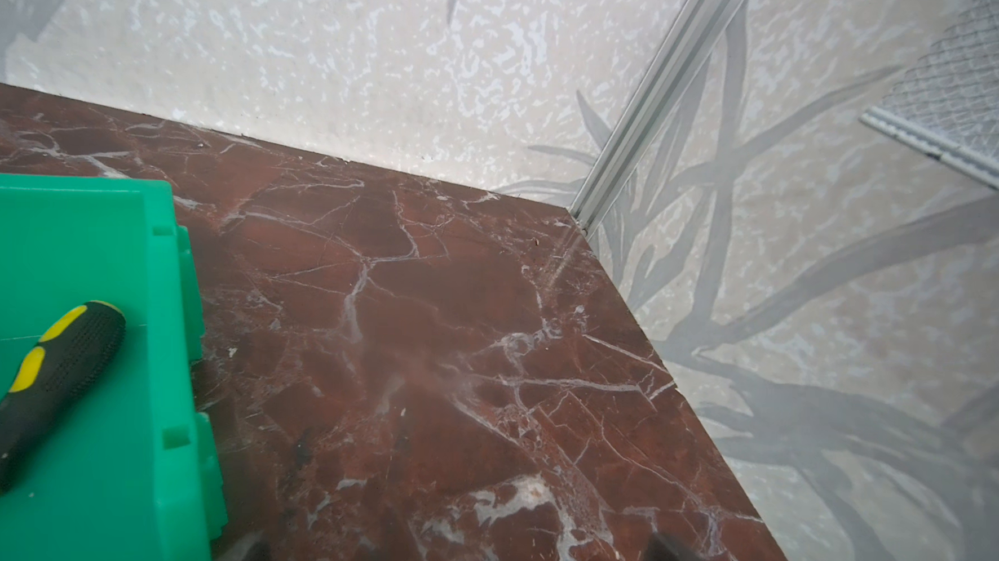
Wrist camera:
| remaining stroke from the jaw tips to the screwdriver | 0.087 metres |
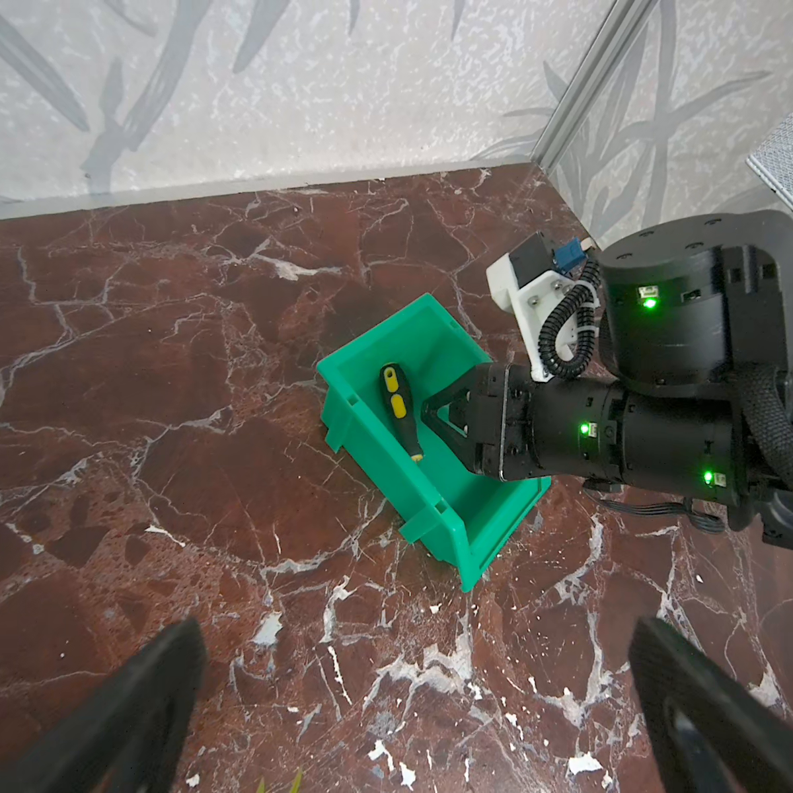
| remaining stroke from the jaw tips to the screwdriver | 0.280 metres |
